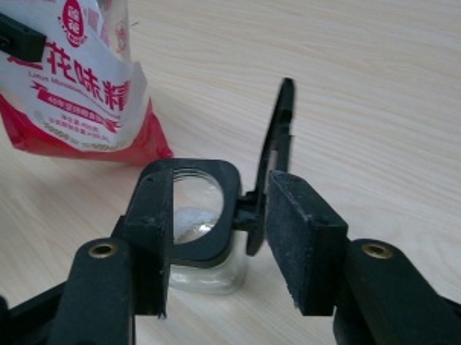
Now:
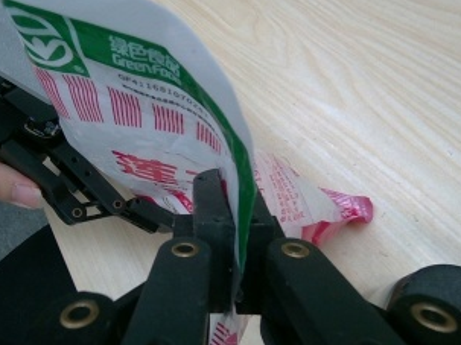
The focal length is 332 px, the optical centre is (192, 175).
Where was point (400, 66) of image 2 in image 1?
[184, 94]
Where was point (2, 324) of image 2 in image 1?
out of view
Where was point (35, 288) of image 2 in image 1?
out of view
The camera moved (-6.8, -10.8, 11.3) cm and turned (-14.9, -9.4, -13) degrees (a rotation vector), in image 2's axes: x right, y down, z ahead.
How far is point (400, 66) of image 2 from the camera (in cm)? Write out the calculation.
Same point in image 1: (184, 94)
Lens distortion: small
Without the rotation = (184, 94) rotated by (14.9, 9.4, 13) degrees = (272, -1)
Parallax in x = 272 - 400 = -128 px
Pixels from centre = 272 - 192 = 80 px
Depth = (focal length * move right - pixels from centre * move ahead) / parallax = (332 * (-6.8) - 80 * 11.3) / (-128) = (-2257.6 - 904) / (-128) = -3161.6 / (-128) = 24.7 cm
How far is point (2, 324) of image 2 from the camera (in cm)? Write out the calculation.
Same point in image 1: out of view, so can't triangulate
Depth by eye ≈ 33.3 cm
